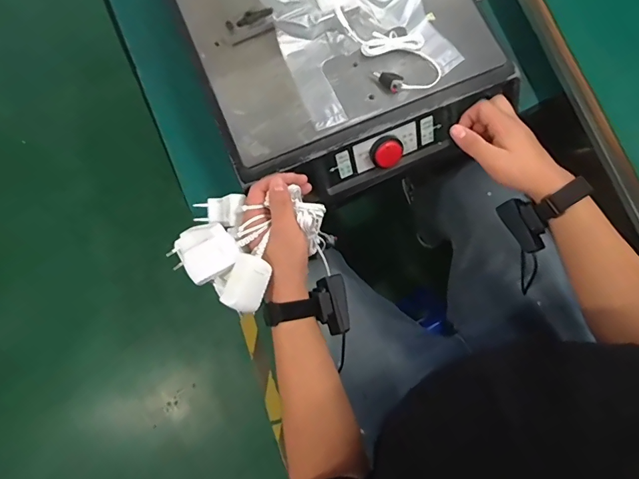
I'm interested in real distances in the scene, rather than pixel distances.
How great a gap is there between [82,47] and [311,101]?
1.021m

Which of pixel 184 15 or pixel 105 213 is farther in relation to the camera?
pixel 105 213

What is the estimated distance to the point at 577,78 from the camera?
0.530m

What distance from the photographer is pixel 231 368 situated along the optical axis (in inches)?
45.26

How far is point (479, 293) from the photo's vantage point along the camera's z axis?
0.640 m

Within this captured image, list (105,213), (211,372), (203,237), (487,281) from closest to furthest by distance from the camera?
(203,237), (487,281), (211,372), (105,213)

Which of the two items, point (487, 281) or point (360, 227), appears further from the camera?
point (360, 227)

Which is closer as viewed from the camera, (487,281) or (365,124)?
(365,124)

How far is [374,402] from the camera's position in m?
0.564

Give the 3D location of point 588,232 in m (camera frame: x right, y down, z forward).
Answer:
(0.298, -0.008, 0.463)

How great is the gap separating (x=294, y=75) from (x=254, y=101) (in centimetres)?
5.9

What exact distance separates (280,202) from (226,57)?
22.1 cm

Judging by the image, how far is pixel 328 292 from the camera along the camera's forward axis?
498mm

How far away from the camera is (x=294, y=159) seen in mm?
517

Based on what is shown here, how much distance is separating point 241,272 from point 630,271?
423 mm

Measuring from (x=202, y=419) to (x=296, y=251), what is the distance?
0.862 m

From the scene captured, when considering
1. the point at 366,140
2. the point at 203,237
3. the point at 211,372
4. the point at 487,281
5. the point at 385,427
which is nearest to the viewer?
the point at 385,427

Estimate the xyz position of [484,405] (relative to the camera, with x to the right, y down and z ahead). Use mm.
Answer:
(182, 184, 463)

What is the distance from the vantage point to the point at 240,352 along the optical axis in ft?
3.950

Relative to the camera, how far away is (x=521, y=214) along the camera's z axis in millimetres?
511

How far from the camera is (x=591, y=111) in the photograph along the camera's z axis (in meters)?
0.526

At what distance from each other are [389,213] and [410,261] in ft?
0.512

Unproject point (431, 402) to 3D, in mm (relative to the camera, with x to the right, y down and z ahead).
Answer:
(124, 180, 461)
